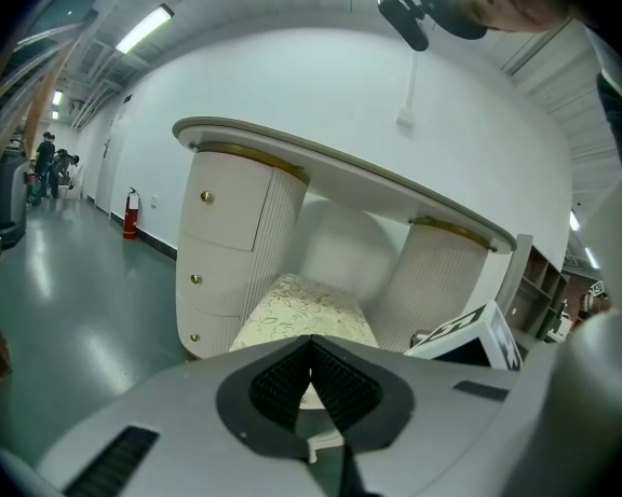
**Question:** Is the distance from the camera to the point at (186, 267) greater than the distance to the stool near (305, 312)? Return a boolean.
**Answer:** True

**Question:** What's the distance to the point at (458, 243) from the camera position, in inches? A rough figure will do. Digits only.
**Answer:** 14

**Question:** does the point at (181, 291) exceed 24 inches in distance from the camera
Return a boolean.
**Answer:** False

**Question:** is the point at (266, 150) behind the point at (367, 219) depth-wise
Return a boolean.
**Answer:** False

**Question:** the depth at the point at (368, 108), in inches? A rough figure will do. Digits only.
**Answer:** 29

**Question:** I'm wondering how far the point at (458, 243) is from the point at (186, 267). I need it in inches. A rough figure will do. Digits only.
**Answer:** 30

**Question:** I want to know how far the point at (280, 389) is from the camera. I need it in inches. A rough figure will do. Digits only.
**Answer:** 3

